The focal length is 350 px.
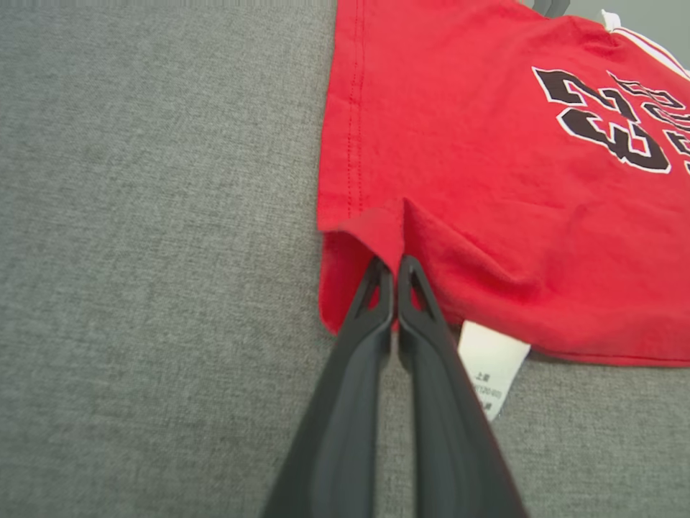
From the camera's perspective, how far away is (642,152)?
0.191 m

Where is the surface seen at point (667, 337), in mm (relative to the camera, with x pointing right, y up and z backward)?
(137, -34, -134)

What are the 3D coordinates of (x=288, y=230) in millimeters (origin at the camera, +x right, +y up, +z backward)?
(-20, 10, -133)

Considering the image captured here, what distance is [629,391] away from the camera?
127 millimetres

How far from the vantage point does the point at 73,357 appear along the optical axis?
105 mm

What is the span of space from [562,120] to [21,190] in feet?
0.825

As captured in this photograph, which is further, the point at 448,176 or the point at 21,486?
the point at 448,176

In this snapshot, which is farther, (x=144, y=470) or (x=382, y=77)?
(x=382, y=77)

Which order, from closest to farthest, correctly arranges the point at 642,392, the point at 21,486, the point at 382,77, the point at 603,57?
the point at 21,486
the point at 642,392
the point at 382,77
the point at 603,57

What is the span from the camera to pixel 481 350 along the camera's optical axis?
0.406ft

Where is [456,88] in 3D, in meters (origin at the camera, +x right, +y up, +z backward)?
(0.063, 0.097, -0.192)

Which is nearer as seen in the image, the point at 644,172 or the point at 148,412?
the point at 148,412

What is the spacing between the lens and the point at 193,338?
11.2 cm

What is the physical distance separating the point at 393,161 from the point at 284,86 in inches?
2.52

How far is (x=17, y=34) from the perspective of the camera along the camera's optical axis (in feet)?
0.526

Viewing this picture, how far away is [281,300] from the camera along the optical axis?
4.77 inches

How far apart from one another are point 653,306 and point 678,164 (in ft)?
0.395

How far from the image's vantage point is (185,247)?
12.3 cm

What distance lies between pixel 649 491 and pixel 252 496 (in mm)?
135

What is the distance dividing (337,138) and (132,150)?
0.258 ft

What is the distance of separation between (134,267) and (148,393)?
1.54 inches

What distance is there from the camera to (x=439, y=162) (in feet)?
0.530

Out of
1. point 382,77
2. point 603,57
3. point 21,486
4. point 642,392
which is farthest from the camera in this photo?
point 603,57
